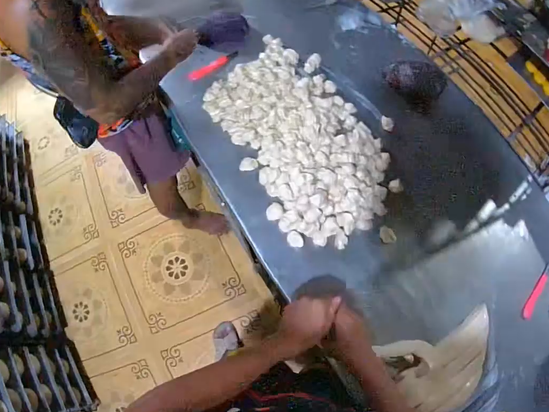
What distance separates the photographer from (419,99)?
82.9 cm

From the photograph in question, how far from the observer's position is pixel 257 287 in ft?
4.718

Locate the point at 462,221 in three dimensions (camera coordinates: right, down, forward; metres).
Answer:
(0.477, 0.046, 0.730)

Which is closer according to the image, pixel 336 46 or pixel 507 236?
pixel 507 236

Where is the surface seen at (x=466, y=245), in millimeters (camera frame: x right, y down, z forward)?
(487, 106, 721)

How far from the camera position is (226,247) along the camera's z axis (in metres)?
1.513

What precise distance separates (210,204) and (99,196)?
0.626m

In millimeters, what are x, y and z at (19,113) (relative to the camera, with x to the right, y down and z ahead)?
(-1851, -657, 1786)

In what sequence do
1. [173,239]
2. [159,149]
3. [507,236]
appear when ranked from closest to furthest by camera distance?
[507,236] < [159,149] < [173,239]

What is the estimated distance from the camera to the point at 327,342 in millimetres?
556

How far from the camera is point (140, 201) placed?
159.2 centimetres

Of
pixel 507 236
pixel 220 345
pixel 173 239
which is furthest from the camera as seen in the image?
pixel 173 239

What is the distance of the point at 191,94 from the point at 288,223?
439mm

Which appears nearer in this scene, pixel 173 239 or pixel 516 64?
pixel 516 64

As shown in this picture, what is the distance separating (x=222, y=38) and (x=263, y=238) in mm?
631

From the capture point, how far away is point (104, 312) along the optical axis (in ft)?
4.419

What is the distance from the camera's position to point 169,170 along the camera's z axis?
1017 millimetres

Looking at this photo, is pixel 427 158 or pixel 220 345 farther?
pixel 220 345

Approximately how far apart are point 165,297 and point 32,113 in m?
1.710

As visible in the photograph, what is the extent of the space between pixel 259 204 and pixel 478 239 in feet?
1.865

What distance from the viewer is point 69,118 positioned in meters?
0.708

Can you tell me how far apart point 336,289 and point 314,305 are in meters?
0.083

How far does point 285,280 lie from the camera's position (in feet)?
2.286
